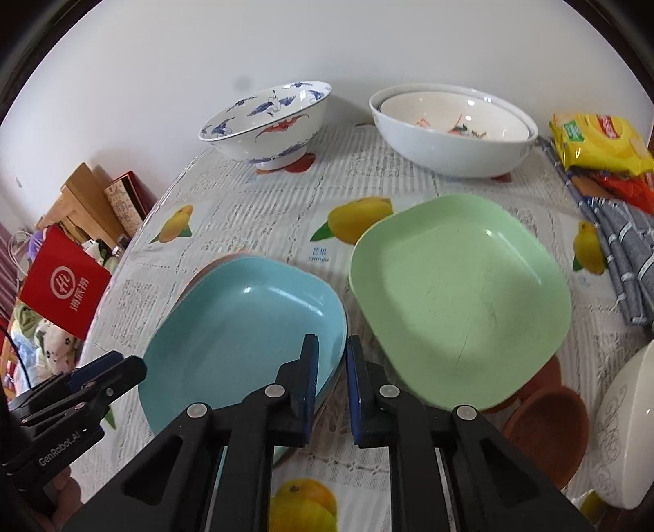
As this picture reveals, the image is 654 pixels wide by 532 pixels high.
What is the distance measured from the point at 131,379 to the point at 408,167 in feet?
1.047

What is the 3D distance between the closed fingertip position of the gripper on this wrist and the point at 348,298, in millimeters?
57

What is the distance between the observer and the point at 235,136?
21.4 centimetres

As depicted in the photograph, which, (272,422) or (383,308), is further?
(383,308)

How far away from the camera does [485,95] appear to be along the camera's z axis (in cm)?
22.4

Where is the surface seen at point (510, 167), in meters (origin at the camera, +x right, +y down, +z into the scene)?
(0.172, -0.108, 0.181)

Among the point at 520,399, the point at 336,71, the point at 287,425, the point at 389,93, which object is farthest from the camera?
the point at 336,71

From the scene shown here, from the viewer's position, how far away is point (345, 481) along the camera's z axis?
11.5 cm

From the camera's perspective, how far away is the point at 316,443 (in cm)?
13.1

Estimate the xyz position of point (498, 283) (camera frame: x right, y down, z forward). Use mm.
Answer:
(126, 3, 161)

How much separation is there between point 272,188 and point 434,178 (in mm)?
181

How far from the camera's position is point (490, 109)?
225 mm

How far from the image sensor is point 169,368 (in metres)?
0.151

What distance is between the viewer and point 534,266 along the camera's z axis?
153 mm

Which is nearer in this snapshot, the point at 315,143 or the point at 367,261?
the point at 367,261

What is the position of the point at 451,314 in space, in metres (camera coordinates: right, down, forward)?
(0.082, 0.024, 0.158)

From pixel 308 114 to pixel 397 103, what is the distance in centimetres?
12.3

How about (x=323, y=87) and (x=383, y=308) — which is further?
(x=323, y=87)

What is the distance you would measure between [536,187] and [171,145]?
0.666 m

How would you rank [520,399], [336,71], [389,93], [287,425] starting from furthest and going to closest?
[336,71], [389,93], [520,399], [287,425]

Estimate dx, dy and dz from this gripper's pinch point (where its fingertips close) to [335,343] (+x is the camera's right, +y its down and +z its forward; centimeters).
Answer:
(0.1, -0.1, 0.6)

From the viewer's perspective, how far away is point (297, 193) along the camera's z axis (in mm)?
259

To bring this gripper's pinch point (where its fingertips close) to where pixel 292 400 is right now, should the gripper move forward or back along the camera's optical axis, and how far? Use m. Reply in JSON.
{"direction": "back", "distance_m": 0.055}

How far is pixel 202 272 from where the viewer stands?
7.02 inches

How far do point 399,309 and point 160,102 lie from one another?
22.87 inches

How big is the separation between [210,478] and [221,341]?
126 millimetres

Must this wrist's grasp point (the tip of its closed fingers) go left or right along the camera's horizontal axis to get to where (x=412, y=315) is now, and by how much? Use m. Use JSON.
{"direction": "right", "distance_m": 0.053}
